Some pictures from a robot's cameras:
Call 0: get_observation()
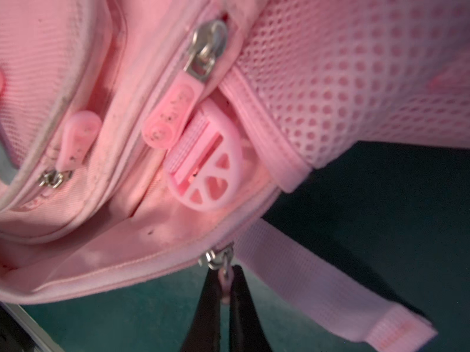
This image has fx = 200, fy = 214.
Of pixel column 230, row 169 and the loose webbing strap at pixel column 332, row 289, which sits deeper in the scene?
the loose webbing strap at pixel column 332, row 289
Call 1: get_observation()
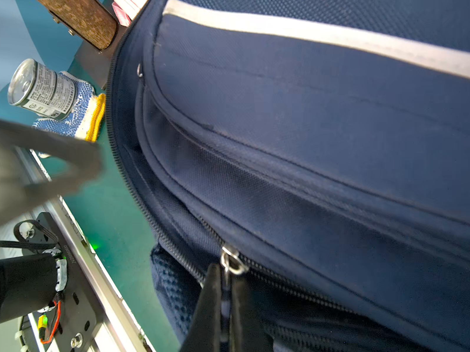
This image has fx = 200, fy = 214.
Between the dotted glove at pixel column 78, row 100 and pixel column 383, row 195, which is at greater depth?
the dotted glove at pixel column 78, row 100
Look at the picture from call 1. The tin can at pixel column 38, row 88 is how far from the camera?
10.8 inches
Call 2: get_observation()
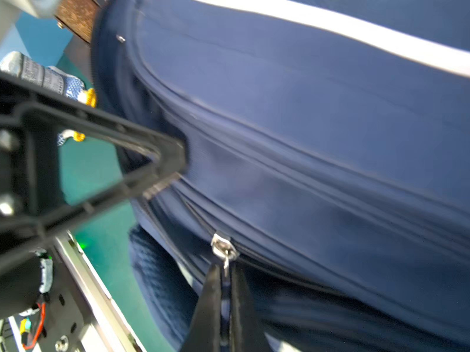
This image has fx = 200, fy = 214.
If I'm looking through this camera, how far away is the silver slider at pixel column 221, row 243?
4.1 inches
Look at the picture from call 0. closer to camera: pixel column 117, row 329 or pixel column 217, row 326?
pixel column 217, row 326
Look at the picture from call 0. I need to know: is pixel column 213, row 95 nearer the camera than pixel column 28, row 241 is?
yes
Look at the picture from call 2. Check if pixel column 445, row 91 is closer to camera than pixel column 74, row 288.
yes
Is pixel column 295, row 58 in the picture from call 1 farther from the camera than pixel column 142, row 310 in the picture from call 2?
no
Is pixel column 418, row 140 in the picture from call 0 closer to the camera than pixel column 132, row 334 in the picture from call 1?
yes
